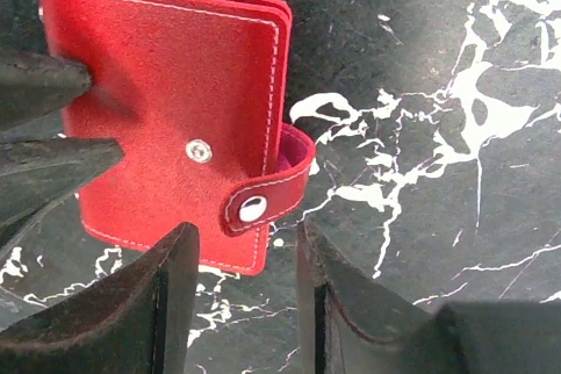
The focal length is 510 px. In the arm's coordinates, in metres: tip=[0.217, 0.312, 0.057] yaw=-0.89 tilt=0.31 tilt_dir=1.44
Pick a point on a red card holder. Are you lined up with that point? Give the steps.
Red card holder: at (178, 43)
Where the gripper would land: (244, 232)
Error right in the picture: about -0.023 m
Error up in the picture: about 0.047 m
Picture right, in the arm's axes = (cos(yaw), sin(yaw)) = (cos(-0.89), sin(-0.89)) = (0.629, -0.777)
Picture up, in the arm's axes = (-sin(yaw), cos(yaw)) = (0.777, 0.629)
Move = error right * picture right + error up * picture up = -0.023 * (0.629, -0.777) + 0.047 * (0.777, 0.629) = (0.022, 0.047) m
Target = tip + move = (0.217, 0.312) + (0.022, 0.047) = (0.239, 0.359) m
Length of the move = sqrt(0.022^2 + 0.047^2) = 0.052 m
Lined up (within 0.02 m)? 0.052 >= 0.02, so no
